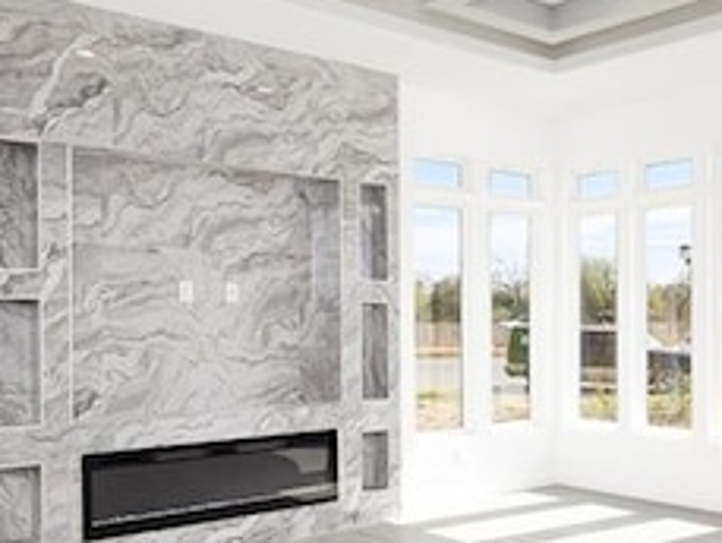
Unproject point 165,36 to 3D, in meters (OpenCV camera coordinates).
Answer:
(-1.06, -1.34, 6.27)

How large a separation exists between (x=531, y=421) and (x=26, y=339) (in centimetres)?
396

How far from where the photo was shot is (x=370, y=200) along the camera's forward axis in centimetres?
709

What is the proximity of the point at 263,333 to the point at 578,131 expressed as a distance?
3.11 meters

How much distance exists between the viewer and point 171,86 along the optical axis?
20.6ft

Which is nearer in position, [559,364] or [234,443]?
[234,443]

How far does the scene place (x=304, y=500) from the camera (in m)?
6.64

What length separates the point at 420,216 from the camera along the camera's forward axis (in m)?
7.69

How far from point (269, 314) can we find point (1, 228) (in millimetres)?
1755

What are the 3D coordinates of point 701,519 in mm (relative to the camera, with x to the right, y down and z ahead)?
(2343, 1720, 6415)

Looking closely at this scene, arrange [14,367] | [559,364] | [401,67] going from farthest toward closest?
[559,364] → [401,67] → [14,367]

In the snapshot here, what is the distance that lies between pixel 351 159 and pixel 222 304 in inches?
50.6

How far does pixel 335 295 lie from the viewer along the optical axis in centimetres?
687

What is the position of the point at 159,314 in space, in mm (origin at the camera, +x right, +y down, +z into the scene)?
(-1183, 284, 6551)

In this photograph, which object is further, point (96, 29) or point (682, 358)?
point (682, 358)

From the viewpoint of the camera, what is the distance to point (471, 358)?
784 centimetres

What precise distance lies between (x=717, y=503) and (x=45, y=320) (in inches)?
177

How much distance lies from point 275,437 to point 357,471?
0.63m

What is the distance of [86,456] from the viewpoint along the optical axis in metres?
5.93

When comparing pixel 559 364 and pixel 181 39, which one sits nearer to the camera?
pixel 181 39

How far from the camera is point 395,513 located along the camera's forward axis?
6942mm

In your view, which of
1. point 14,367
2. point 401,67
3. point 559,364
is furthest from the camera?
point 559,364

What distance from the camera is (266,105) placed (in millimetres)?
6608
